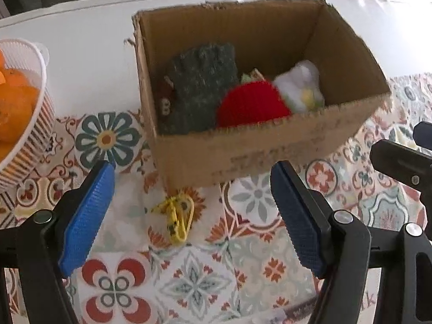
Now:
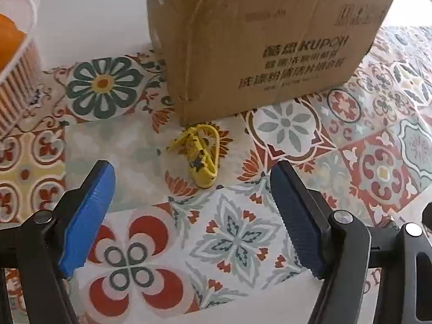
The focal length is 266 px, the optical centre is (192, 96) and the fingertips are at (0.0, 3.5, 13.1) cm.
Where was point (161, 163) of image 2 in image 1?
[146, 220]
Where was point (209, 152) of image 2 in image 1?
[183, 218]
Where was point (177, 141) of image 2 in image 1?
[158, 208]
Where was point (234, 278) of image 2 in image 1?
[188, 312]
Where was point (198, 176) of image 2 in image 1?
[171, 238]
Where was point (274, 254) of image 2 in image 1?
[222, 301]
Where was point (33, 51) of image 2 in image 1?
[47, 102]
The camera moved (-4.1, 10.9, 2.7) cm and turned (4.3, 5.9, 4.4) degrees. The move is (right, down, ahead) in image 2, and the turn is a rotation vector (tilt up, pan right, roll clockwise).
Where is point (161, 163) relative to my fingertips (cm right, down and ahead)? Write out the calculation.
In image 1: (146, 220)
Lens distortion: too large to triangulate
Depth ≈ 23.9 cm
Right of the camera ≈ -2.9 cm
Down from the camera ≈ 6.2 cm
Offset = (right, down, depth) − fingertips = (-2.9, 6.2, 23.9) − (0.0, 3.5, 13.1) = (-2.9, 2.7, 10.8) cm
Is that point where the fingertips would close? no
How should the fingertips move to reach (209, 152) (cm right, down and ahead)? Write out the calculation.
In image 1: (183, 218)
Lens distortion: too large to triangulate
Depth ≈ 24.9 cm
Right of the camera ≈ 1.6 cm
Down from the camera ≈ 5.4 cm
Offset = (right, down, depth) − fingertips = (1.6, 5.4, 24.9) − (0.0, 3.5, 13.1) = (1.6, 1.9, 11.8) cm
Is that point where the fingertips would close? no
